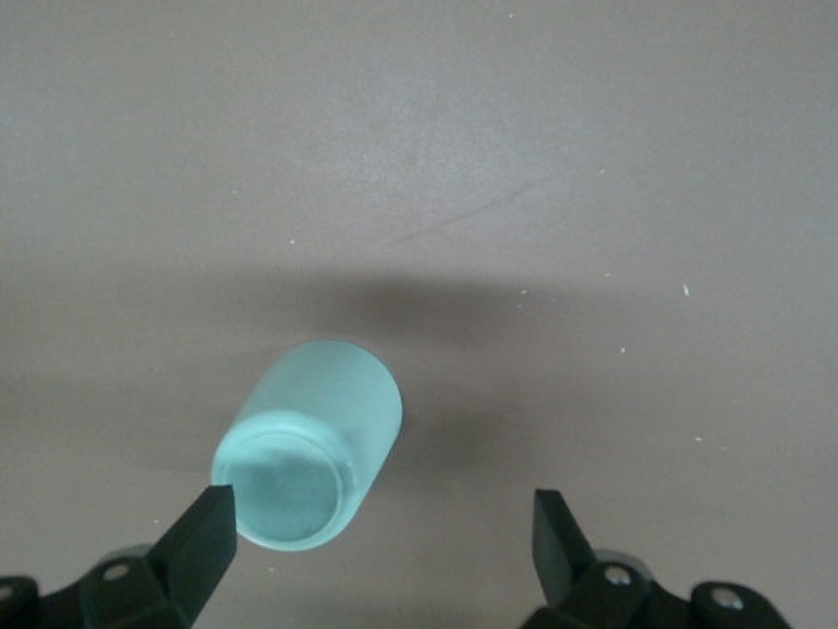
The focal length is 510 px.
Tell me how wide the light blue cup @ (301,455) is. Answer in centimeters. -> 5.7 centimeters
